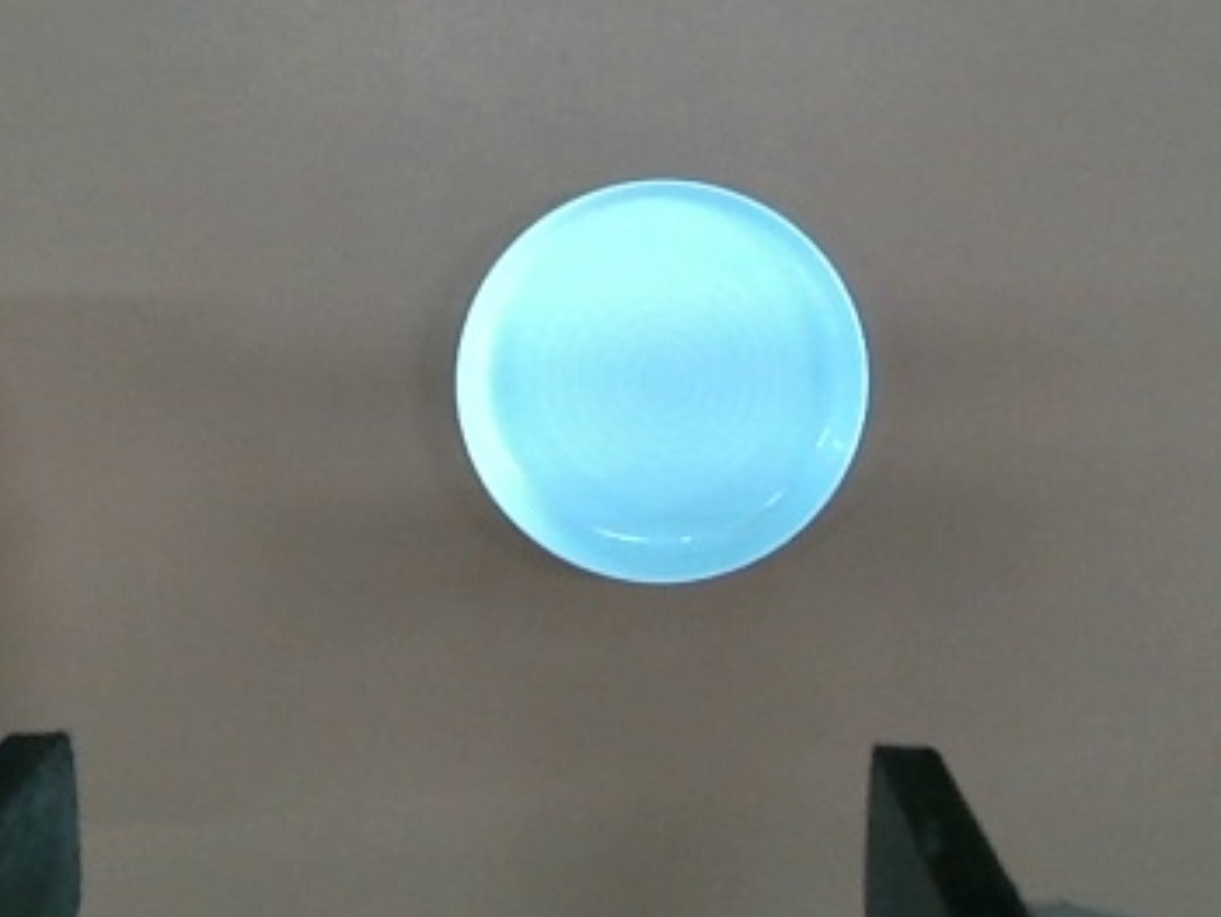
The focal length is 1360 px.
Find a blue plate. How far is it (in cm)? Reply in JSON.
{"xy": [668, 378], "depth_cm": 61.5}
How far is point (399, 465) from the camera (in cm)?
63.1
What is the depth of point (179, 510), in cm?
63.5
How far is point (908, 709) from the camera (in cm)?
64.0
